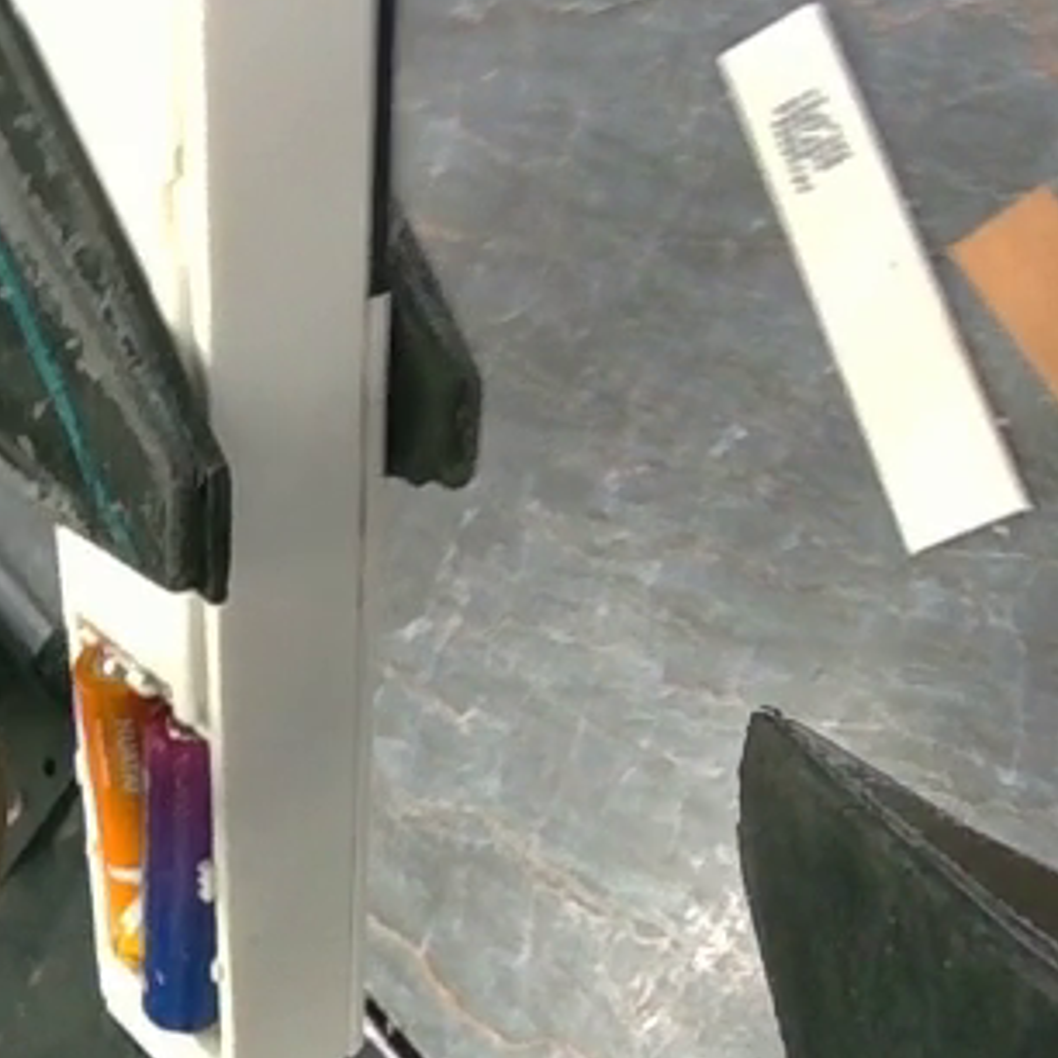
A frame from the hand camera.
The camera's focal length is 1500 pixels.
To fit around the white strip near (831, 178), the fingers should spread 1 inch.
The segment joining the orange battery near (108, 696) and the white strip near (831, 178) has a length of 11 inches.
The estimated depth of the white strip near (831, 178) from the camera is 15 inches.
